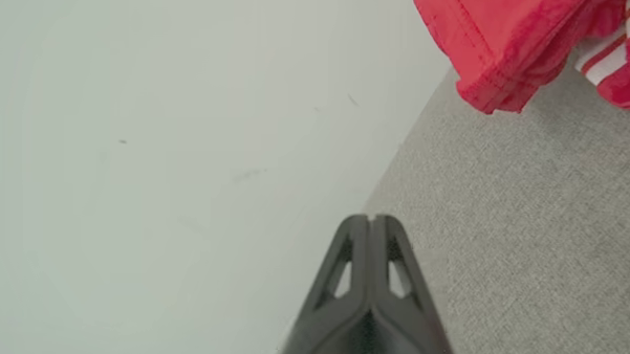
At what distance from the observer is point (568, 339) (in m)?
0.178

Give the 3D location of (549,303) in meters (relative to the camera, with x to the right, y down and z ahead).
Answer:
(0.090, 0.049, 0.192)

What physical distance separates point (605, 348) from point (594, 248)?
36mm

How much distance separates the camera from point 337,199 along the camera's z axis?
0.668 m

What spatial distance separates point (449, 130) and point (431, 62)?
29.0 centimetres

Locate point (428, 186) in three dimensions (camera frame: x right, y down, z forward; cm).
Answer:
(7.4, 0.7, 33.4)

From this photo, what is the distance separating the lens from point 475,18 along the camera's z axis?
206 mm

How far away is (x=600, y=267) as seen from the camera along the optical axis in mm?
177

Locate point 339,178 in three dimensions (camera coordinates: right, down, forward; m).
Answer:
(0.031, 0.003, 0.652)

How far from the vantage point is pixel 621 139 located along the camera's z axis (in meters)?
0.189

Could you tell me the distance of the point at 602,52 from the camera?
18.6 centimetres

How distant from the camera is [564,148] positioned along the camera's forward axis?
217 millimetres

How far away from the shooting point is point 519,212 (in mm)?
229

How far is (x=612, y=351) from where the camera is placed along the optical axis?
16.1 centimetres
